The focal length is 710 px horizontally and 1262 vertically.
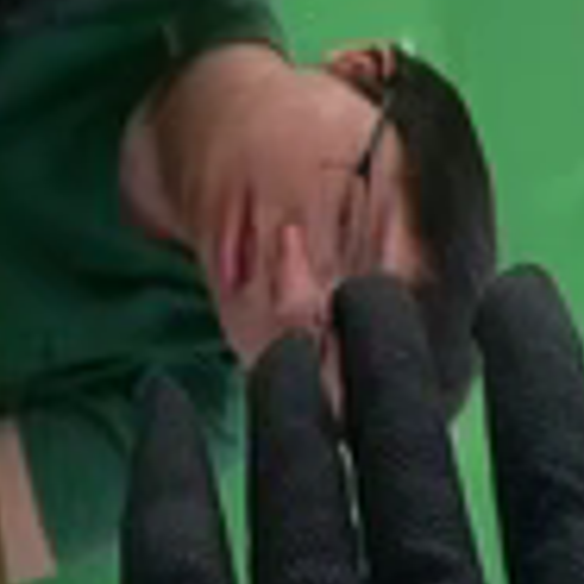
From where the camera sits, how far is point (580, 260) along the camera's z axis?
5.345 feet

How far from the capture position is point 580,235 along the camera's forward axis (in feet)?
5.350

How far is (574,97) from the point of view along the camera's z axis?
5.364ft

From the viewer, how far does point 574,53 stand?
163.6cm

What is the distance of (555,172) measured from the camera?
1623 mm
